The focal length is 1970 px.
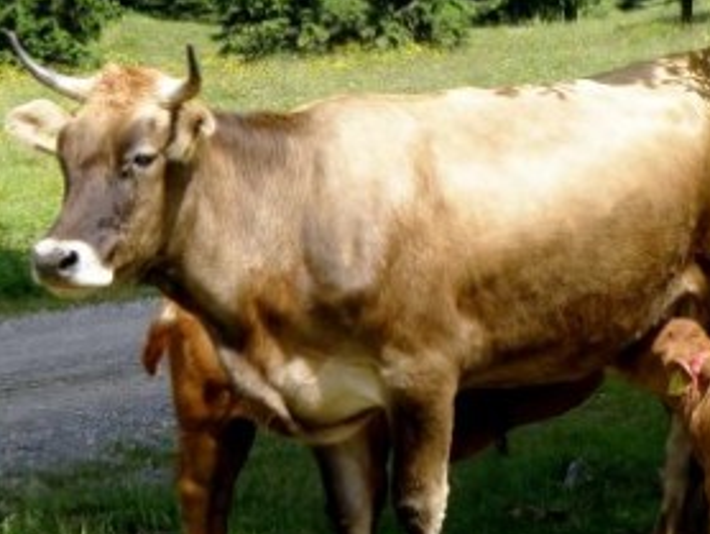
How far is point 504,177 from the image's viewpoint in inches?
344

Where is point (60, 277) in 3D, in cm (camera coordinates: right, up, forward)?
(-111, -4, 753)

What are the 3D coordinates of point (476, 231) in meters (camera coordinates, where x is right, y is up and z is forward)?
(0.53, 0.16, 8.56)

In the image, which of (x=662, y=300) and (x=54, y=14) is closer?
(x=662, y=300)

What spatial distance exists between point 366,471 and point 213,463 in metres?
0.95

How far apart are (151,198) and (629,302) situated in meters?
2.37

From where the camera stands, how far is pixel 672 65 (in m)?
9.69

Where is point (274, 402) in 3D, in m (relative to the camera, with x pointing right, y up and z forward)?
(-0.34, -0.57, 8.30)

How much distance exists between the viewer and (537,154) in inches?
350

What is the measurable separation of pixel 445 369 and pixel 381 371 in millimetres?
280

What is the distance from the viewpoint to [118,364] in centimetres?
1791

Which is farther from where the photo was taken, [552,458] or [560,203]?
[552,458]

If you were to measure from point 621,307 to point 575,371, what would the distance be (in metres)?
0.38

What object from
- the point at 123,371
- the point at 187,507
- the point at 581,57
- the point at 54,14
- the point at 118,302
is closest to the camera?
the point at 187,507

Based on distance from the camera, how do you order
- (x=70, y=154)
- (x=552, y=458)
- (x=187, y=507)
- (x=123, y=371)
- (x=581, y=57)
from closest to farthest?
(x=70, y=154) < (x=187, y=507) < (x=552, y=458) < (x=123, y=371) < (x=581, y=57)

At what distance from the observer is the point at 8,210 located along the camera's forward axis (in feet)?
77.3

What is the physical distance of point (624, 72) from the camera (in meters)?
9.62

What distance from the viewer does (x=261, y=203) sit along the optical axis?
327 inches

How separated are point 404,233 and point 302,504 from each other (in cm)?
377

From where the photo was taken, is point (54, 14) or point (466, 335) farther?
point (54, 14)

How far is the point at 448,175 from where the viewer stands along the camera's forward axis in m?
8.60

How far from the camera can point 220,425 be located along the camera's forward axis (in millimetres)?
9582

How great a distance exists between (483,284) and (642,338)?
1.04m
